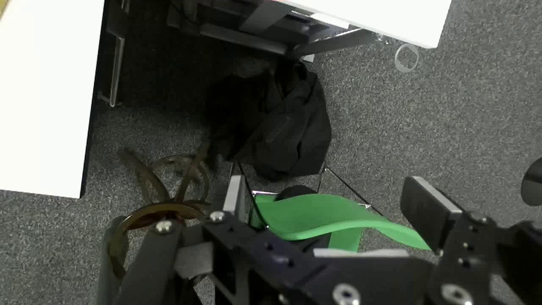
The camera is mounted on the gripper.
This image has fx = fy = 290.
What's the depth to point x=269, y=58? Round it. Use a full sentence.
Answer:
Point x=269, y=58 lies at roughly 1.3 meters from the camera.
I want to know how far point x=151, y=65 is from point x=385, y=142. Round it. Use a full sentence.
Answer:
A straight line from point x=151, y=65 to point x=385, y=142 would be 1.3 meters long.
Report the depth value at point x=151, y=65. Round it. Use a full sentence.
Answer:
Point x=151, y=65 is at a depth of 1.2 meters.
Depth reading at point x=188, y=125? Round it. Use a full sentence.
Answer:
Along the camera's viewing axis, point x=188, y=125 is 1.3 meters out.
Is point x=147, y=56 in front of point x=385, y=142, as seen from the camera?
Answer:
Yep.
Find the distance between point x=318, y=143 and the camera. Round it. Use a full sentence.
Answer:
Seen from the camera, point x=318, y=143 lies at a depth of 1.3 meters.
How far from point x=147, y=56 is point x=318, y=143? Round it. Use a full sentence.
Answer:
The segment joining point x=318, y=143 and point x=147, y=56 has a length of 0.8 meters.
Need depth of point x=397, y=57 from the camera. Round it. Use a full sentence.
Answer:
The estimated depth of point x=397, y=57 from the camera is 1.6 meters.
